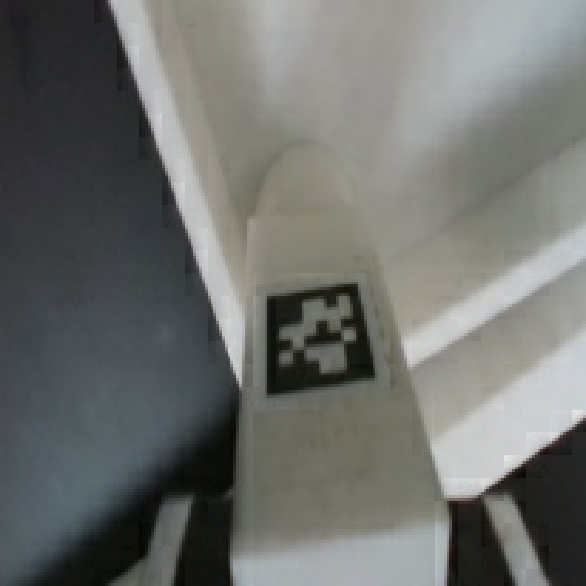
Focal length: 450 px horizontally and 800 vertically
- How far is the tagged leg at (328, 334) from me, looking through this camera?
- 8.7 centimeters
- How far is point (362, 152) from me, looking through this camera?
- 14.4 centimeters
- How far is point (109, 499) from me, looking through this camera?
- 18.1 centimeters
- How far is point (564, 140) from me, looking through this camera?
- 14.7 centimeters
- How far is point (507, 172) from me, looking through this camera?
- 14.9 centimeters
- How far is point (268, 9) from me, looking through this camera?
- 13.0 centimeters
